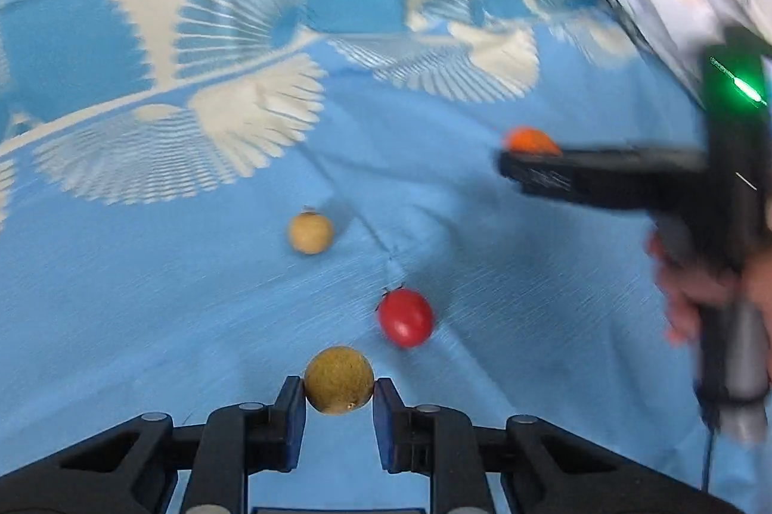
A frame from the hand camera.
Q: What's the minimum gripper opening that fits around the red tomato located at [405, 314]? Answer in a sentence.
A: I'd say 2.9 cm.
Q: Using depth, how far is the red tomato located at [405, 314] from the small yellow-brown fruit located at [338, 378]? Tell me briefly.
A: Somewhere around 10.6 cm.
